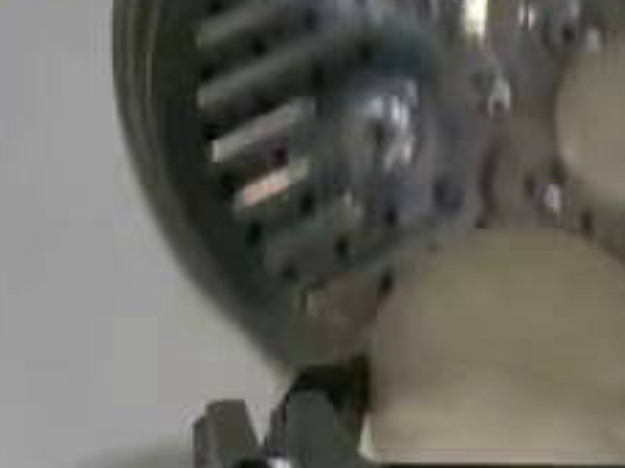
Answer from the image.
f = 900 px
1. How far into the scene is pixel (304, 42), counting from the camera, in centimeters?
Approximately 39.6 centimeters.
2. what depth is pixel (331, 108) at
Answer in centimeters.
Approximately 39.7 centimeters.
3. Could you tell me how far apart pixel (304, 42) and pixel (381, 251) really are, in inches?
I'd say 3.8 inches.
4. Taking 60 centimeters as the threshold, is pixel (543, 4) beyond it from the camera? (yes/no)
no
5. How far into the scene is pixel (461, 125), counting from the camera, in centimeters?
Depth: 39.7 centimeters.
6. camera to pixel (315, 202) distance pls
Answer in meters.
I'd say 0.397 meters.
